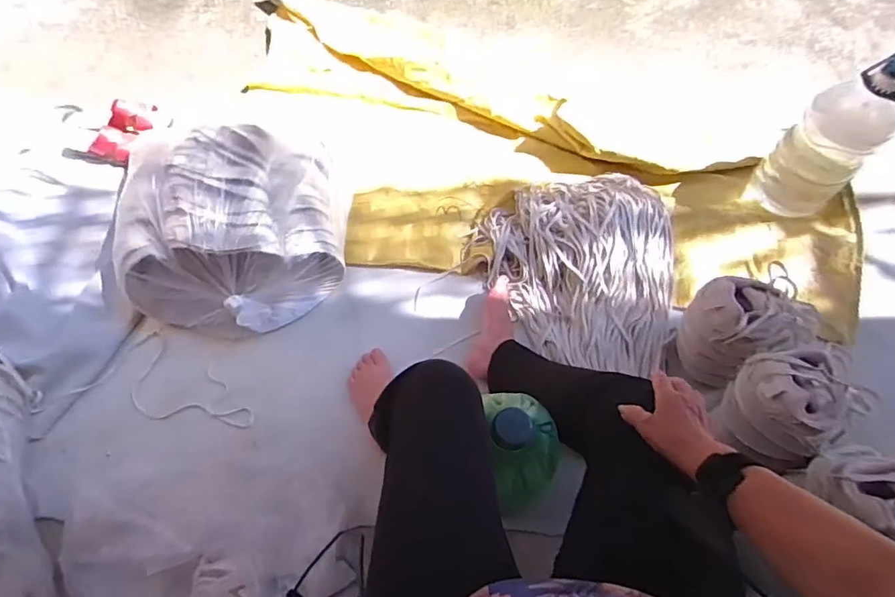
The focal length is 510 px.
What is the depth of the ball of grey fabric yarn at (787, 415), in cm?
72.6
